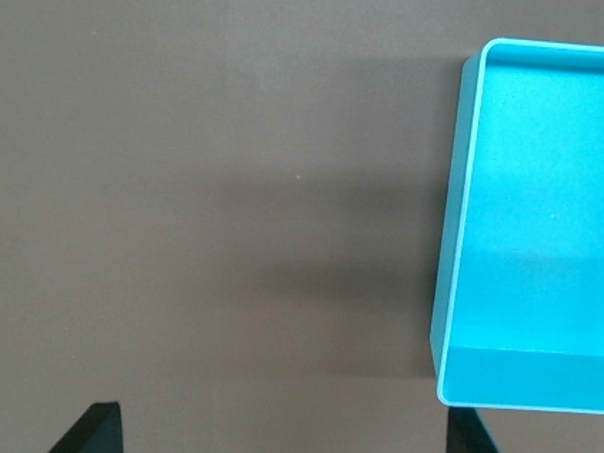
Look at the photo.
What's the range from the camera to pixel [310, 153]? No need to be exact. 0.55 m
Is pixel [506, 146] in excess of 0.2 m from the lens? yes
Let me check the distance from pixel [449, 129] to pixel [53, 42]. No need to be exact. 0.39 m
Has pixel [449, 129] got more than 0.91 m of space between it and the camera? no
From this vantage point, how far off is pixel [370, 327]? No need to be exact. 0.59 m
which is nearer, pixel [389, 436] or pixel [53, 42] pixel [53, 42]
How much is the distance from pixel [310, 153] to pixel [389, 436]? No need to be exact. 0.33 m
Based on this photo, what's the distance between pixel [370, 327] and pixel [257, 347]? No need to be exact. 0.12 m
